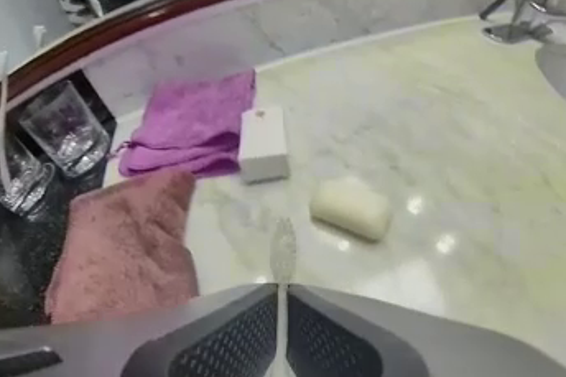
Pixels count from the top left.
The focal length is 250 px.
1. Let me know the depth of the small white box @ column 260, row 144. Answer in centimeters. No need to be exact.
Around 20 cm
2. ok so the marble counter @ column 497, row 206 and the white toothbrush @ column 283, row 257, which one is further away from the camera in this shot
The marble counter
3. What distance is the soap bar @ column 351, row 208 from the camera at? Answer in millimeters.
Around 163 mm
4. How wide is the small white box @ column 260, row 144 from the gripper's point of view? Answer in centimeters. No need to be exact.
Around 4 cm
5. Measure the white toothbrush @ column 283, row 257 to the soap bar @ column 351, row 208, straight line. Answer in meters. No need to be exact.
Around 0.07 m
